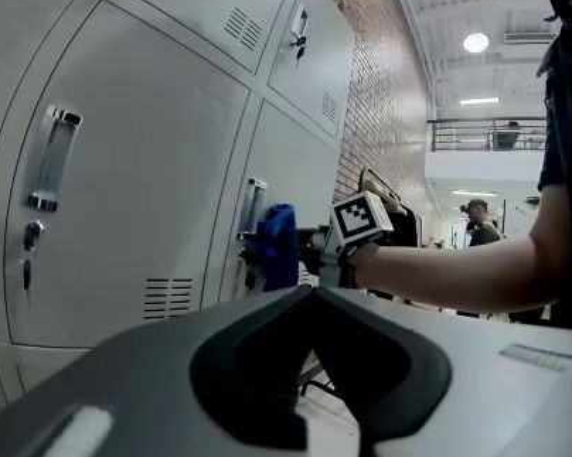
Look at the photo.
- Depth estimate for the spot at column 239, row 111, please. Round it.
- About 31 cm.
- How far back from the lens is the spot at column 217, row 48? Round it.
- About 25 cm.
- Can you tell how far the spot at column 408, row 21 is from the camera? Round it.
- About 244 cm.
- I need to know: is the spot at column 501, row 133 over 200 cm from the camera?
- Yep.
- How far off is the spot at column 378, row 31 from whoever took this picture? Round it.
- About 164 cm.
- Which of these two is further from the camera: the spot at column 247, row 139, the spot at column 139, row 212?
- The spot at column 247, row 139.
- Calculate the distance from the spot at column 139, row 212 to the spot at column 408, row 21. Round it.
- About 503 cm.
